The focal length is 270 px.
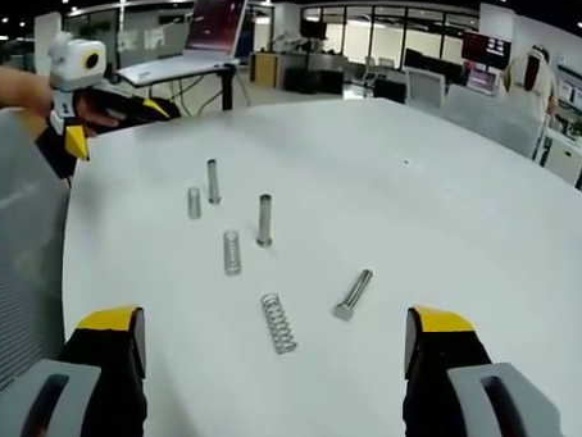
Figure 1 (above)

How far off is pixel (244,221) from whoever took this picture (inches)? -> Its depth is about 12.7 inches.
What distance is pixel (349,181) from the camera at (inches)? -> That's 16.7 inches.
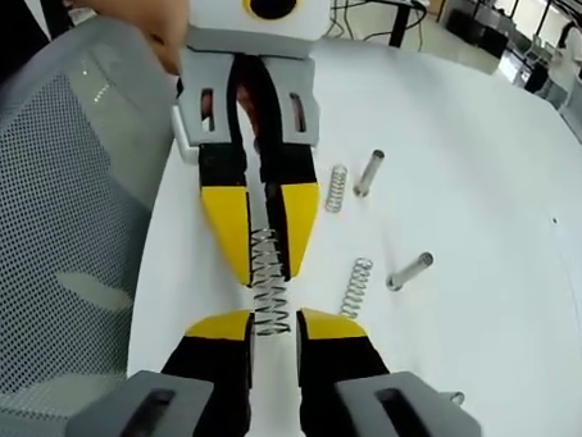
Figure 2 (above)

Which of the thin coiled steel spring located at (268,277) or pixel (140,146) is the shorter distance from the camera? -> It's the thin coiled steel spring located at (268,277).
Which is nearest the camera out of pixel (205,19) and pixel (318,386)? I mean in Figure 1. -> Pixel (318,386) is closer to the camera.
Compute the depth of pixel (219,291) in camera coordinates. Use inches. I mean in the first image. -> Maybe 9.2 inches.
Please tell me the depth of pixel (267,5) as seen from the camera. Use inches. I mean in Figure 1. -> That's 183.4 inches.
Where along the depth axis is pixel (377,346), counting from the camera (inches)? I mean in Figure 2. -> 7.8 inches.
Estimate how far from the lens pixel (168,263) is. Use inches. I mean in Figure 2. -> Roughly 8.5 inches.
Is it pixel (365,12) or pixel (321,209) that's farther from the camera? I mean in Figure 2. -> Probably pixel (365,12).
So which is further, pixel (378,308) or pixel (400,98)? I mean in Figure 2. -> Pixel (400,98) lies farther out.
